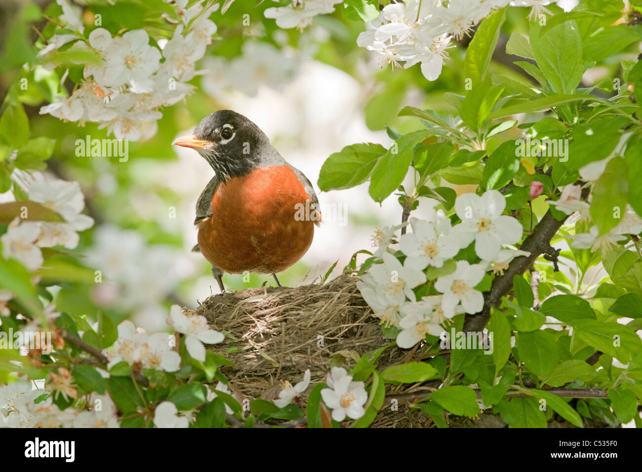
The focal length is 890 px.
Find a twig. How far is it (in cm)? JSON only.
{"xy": [98, 354], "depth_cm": 52.9}
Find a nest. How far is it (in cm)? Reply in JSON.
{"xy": [297, 337], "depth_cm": 73.1}
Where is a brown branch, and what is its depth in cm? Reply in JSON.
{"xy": [515, 269], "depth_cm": 58.8}
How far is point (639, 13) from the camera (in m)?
0.529
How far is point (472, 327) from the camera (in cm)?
61.0
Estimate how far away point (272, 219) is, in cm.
89.5
